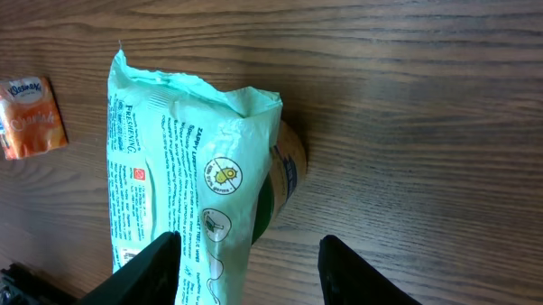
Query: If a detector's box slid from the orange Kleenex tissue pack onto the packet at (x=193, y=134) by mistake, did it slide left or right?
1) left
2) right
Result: 2)
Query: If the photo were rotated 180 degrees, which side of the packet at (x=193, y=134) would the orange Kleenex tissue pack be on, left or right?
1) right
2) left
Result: 1)
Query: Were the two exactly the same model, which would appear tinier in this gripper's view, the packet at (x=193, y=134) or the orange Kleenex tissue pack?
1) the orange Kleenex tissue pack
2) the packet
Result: 1)
